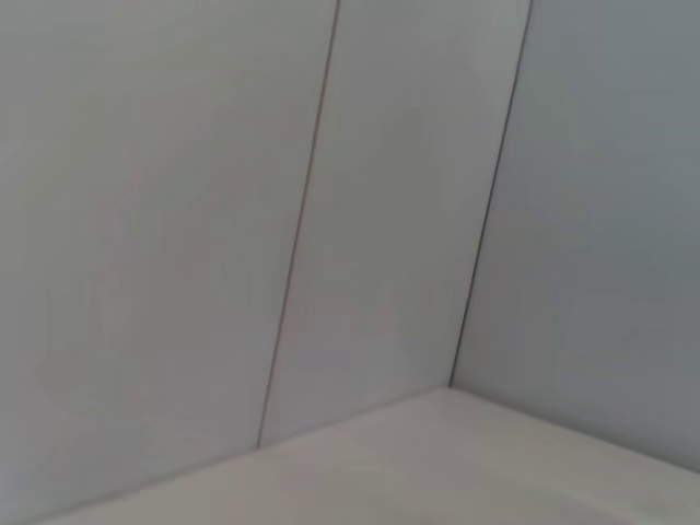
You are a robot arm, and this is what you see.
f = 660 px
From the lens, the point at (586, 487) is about 24 inches away.
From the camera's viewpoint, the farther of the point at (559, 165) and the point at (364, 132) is the point at (559, 165).
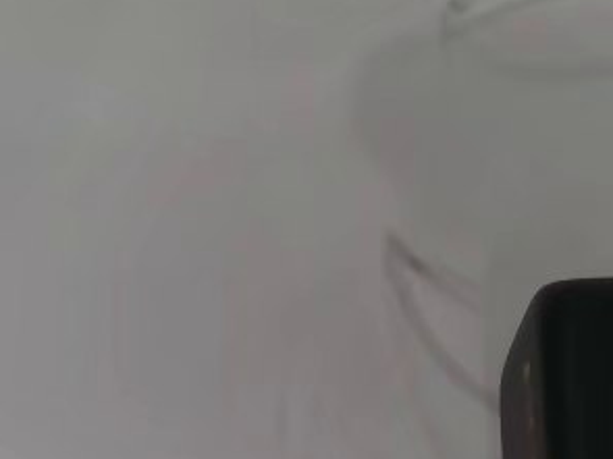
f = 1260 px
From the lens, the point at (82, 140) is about 15 inches away.
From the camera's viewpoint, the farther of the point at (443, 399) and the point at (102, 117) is the point at (102, 117).
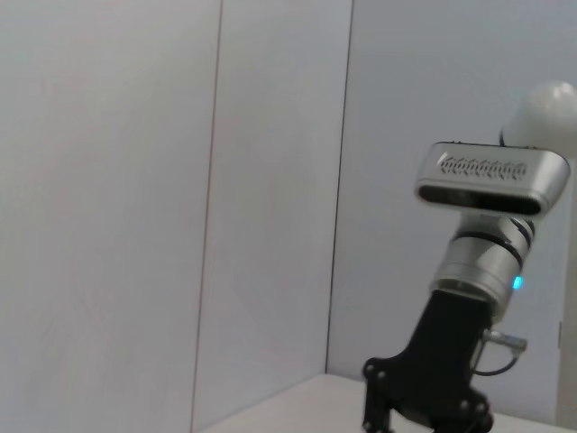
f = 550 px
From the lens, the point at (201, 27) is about 26 inches away.
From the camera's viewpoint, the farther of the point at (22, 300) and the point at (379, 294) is the point at (379, 294).
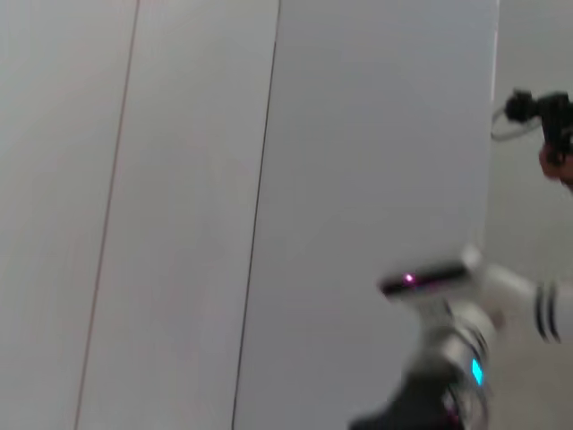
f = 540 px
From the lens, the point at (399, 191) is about 37 inches away.
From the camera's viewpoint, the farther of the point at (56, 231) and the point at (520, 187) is the point at (520, 187).
